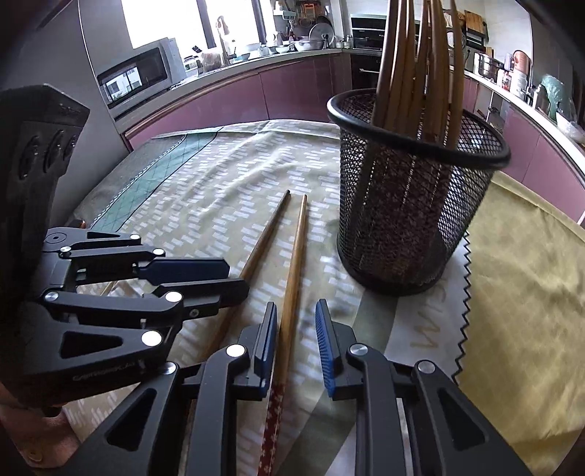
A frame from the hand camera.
Where along the depth axis is the lighter chopstick near (294, 264), counting from the camera (centimeters)? A rough figure will do. Don't use digits. -> fourteen centimetres
Quick one: depth of the spot at pixel (353, 204) (centimeters)? A rough figure will do. Don't use digits. -> ten centimetres
How far back from the lens is the spot at pixel (272, 306) (centimeters)? A rough figure will do. Don't use digits. -> eleven centimetres
Could you tell me how far apart the spot at pixel (272, 306) and the spot at pixel (263, 415) really are (centimeters)? A rough figure will do. Don't use digits. -> six centimetres
Please tell me the depth of the spot at pixel (444, 116) as seen from the camera. Answer in centimeters. A rough figure will do. Don't use digits. -> eight centimetres
Find the depth of the spot at pixel (163, 215). Answer in centimeters. A rough figure will do. Don't use digits. -> twenty-one centimetres
